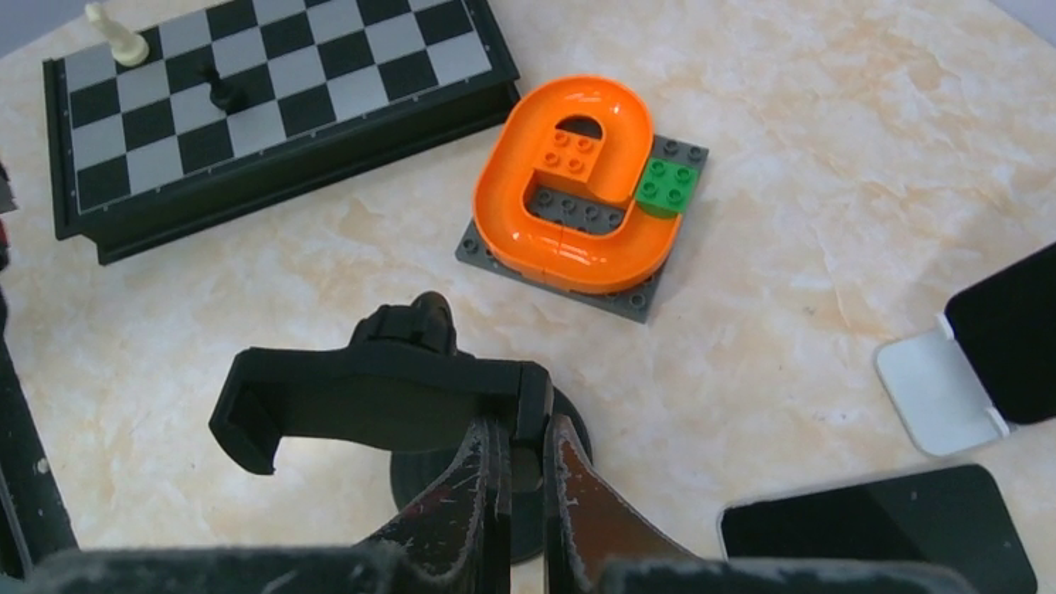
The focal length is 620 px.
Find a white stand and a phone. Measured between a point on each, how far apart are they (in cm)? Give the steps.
White stand: at (951, 417), depth ≈ 33.3 cm
Phone: at (930, 516), depth ≈ 31.7 cm
Offset in the image plane ≈ 5.5 cm
Depth offset = 33.3 - 31.7 = 1.6 cm
Straight-line distance = sqrt(offset in the image plane^2 + depth offset^2) = sqrt(5.5^2 + 1.6^2) = 5.7 cm
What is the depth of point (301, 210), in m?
0.42
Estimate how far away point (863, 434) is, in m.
0.34
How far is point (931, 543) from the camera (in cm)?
31.3
